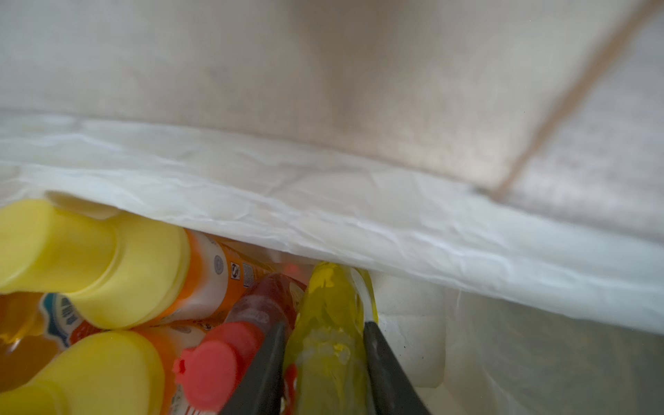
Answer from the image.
Is the distance from the camera to the point at 405,355 greater than the distance to the point at 173,335?
Options: No | Yes
Yes
Could you check if the point at 118,373 is closer to the camera than 20cm?
Options: Yes | No
Yes
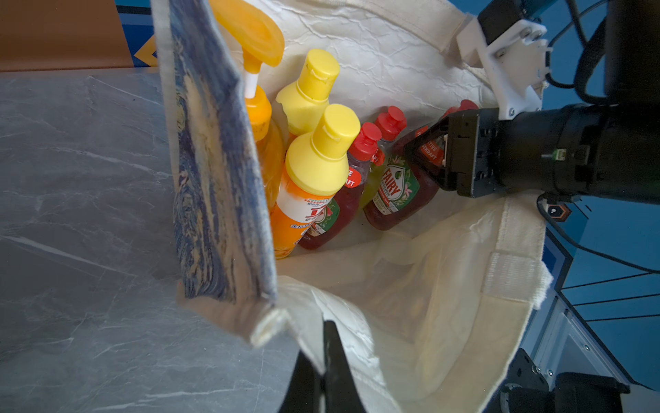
Is the distance from the camera to the point at 319,396 greater than the distance to the point at 360,151?
Options: Yes | No
No
Could you check if the point at 287,376 is closer to the camera than 51cm?
Options: Yes | No
Yes
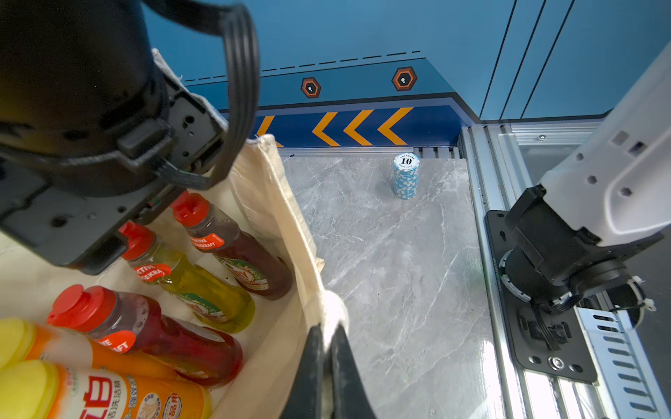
Is the distance from the camera to the point at 586,337 greater than the distance to the point at 321,332?
Options: Yes | No
Yes
Could you check if the point at 338,161 is closer to the camera than 40cm?
Options: Yes | No
No
